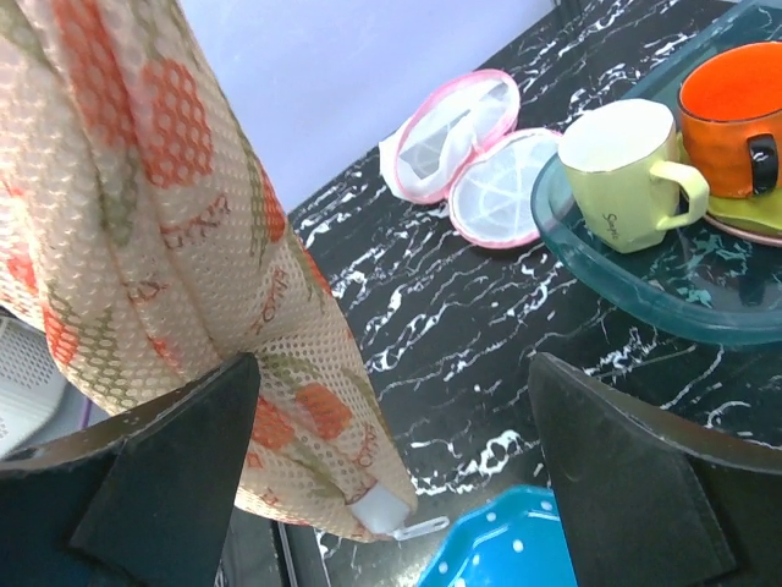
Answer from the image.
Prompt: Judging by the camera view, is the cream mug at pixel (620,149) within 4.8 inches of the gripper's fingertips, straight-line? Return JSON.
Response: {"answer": false}

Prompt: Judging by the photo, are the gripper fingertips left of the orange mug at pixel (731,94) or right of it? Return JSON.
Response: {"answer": "left"}

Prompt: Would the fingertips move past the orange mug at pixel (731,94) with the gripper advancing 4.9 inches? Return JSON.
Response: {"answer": false}

